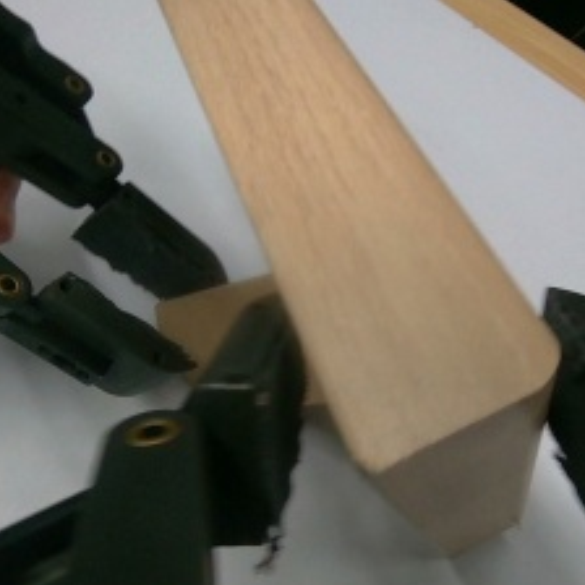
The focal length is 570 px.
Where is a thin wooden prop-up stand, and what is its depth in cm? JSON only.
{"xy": [429, 343], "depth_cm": 5.8}
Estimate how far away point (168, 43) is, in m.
0.31
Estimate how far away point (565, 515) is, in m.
0.18
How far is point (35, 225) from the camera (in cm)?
21.8
